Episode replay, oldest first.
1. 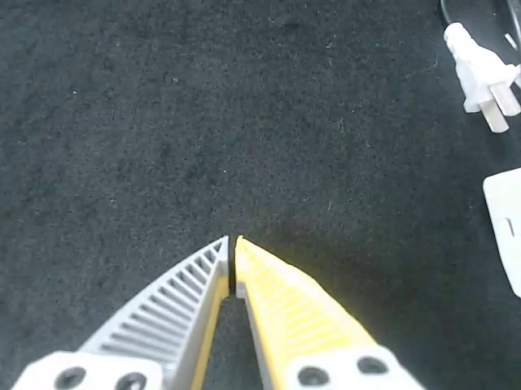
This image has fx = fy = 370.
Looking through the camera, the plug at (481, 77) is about 14.6 centimeters away.
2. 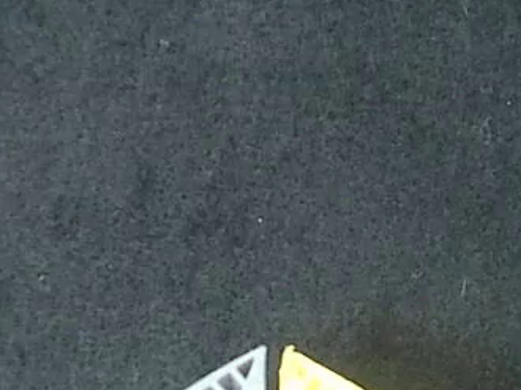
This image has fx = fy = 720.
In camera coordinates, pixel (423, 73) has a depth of 16.4 centimeters.
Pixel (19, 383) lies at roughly 14.9 centimeters from the camera.
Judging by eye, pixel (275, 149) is 16.1 centimeters from the camera.
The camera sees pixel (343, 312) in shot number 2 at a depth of 14.8 centimeters.
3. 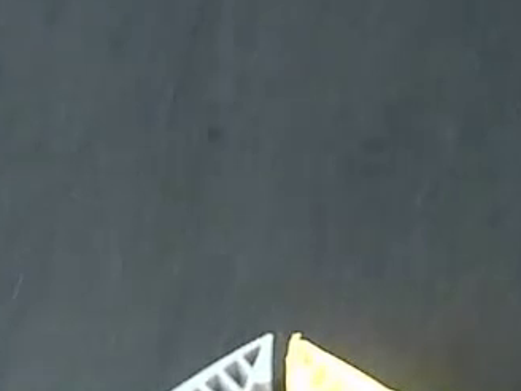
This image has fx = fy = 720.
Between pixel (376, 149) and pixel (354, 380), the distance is 11.4 centimeters.
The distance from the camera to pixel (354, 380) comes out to 11.3 centimeters.
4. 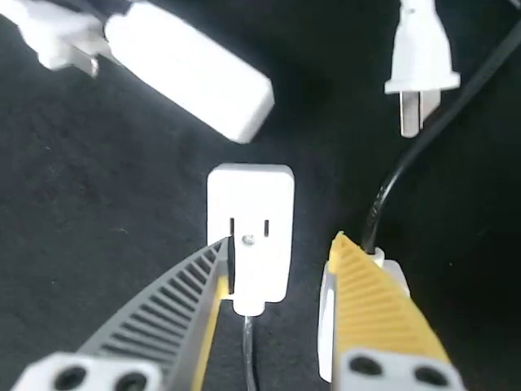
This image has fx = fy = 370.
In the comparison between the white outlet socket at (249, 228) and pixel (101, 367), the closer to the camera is pixel (101, 367).
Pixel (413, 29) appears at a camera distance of 11.4 centimeters.
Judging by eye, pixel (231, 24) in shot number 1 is 17.2 centimeters from the camera.
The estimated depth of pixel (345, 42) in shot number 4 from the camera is 13.0 centimeters.
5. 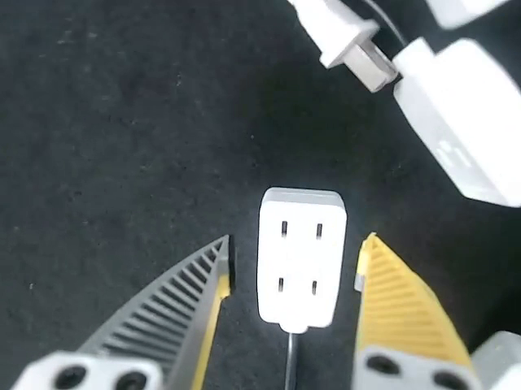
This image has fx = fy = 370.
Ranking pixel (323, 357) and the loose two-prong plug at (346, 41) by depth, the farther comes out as pixel (323, 357).
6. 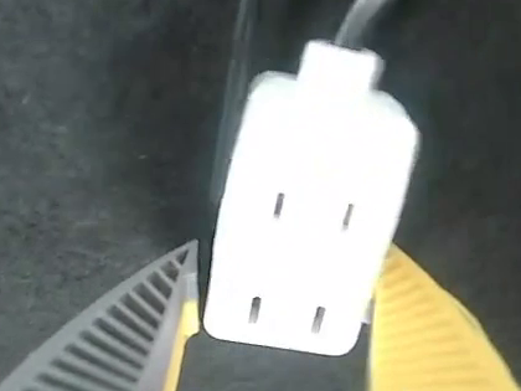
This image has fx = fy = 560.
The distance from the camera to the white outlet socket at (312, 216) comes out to 9.4 centimeters.
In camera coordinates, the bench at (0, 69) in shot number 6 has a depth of 10.3 centimeters.
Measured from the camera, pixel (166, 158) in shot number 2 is 16.2 centimeters away.
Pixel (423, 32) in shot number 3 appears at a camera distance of 23.8 centimeters.
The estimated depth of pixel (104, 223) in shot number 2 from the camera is 15.8 centimeters.
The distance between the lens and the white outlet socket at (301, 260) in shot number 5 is 11.7 centimeters.
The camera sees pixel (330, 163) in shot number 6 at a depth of 9.0 centimeters.
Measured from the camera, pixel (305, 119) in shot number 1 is 16.1 centimeters away.
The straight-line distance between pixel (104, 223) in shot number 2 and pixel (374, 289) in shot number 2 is 6.0 centimeters.
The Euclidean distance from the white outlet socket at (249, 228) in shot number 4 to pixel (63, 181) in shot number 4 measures 8.1 centimeters.
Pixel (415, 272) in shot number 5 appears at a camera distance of 14.7 centimeters.
